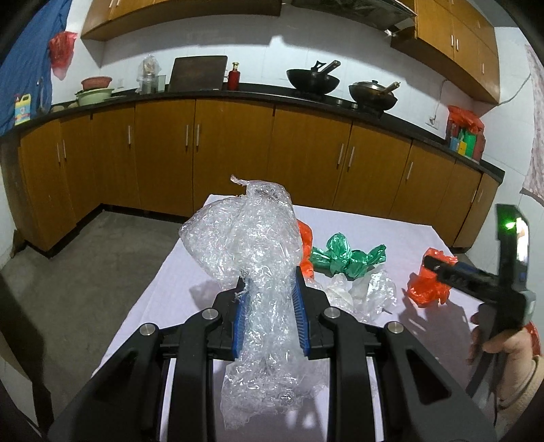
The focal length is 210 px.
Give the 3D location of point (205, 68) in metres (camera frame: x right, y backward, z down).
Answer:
(-0.465, -1.141, -1.082)

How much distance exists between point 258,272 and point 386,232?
401 millimetres

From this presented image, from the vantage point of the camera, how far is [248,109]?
0.87 meters

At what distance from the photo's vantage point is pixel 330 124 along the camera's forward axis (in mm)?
894

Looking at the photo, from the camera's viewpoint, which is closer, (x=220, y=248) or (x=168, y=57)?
(x=220, y=248)

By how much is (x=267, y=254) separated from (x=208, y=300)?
5.31 inches

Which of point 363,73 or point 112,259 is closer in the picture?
point 112,259

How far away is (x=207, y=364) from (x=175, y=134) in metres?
1.10

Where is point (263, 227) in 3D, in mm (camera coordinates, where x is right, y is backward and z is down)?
(-5, -135, 4)

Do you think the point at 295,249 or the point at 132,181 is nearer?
the point at 295,249

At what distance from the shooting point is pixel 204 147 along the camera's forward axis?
3.142 feet

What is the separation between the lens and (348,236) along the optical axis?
15.17 inches

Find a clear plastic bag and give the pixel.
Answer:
(367, 289)

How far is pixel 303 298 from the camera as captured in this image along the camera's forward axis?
0.09 meters

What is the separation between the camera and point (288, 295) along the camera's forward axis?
0.11 m

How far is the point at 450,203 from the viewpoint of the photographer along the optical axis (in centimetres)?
105.5

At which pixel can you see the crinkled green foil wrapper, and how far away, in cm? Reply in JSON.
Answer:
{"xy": [347, 257], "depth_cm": 27.8}

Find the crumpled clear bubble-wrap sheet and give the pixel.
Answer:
[258, 258]

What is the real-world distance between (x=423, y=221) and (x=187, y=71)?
1952mm

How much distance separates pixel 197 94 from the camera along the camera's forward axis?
2.683 ft
